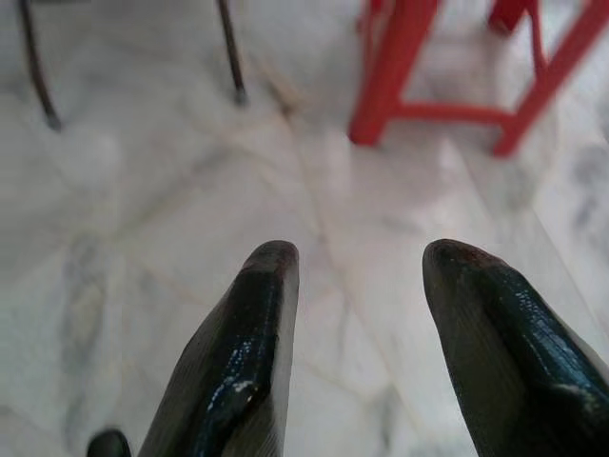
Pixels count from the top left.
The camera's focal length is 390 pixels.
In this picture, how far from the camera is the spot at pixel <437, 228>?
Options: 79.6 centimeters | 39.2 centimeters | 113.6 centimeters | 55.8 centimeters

79.6 centimeters

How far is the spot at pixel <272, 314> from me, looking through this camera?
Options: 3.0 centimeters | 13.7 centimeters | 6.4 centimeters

6.4 centimeters

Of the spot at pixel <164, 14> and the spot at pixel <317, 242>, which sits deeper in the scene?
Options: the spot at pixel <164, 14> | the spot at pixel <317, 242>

the spot at pixel <164, 14>

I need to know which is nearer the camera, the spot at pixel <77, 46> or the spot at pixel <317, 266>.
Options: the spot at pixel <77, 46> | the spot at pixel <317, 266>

the spot at pixel <317, 266>

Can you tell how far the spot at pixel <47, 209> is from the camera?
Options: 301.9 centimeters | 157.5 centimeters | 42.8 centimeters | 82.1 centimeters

82.1 centimeters

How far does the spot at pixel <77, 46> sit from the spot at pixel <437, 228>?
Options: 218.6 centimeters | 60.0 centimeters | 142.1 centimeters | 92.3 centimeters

92.3 centimeters

